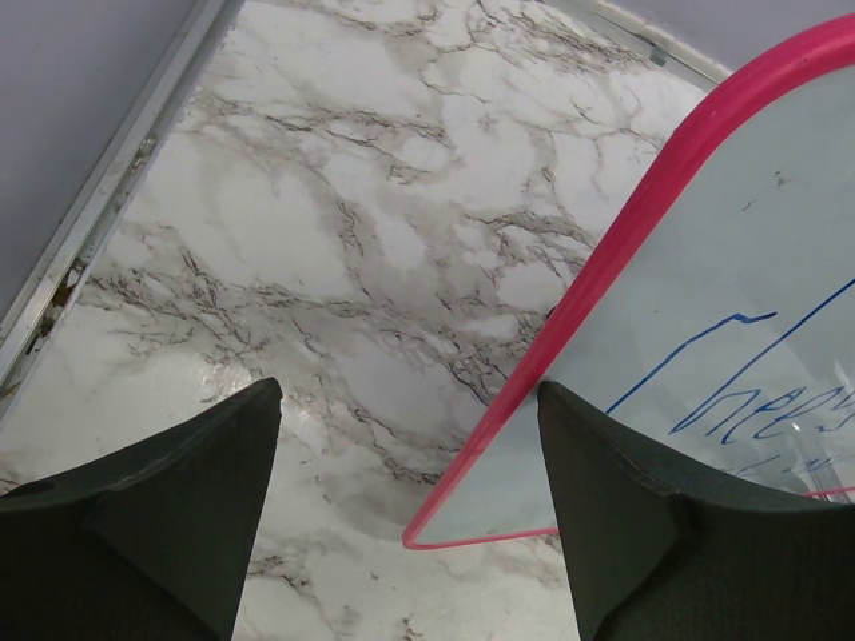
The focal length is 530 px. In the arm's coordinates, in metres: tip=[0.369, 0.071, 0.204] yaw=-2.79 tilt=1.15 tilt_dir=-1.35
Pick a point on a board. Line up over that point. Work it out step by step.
Board: pixel (702, 326)
Where the gripper would land: (335, 432)
Gap right in the picture ≈ 0.068 m
Gap up in the picture ≈ 0.014 m
Picture right, in the arm's axes = (cos(yaw), sin(yaw)) = (cos(-2.79), sin(-2.79)) = (-0.939, -0.344)
Picture up, in the arm's axes = (-sin(yaw), cos(yaw)) = (0.344, -0.939)
Move = gap right · picture right + gap up · picture up = 0.068 · (-0.939, -0.344) + 0.014 · (0.344, -0.939) = (-0.059, -0.037) m
Goal = tip + move = (0.369, 0.071) + (-0.059, -0.037) = (0.310, 0.034) m
Length of the move = √((-0.059)² + (-0.037)²) = 0.070 m
Lined up already (within 0.02 m)? 0.070 ≥ 0.02, so no
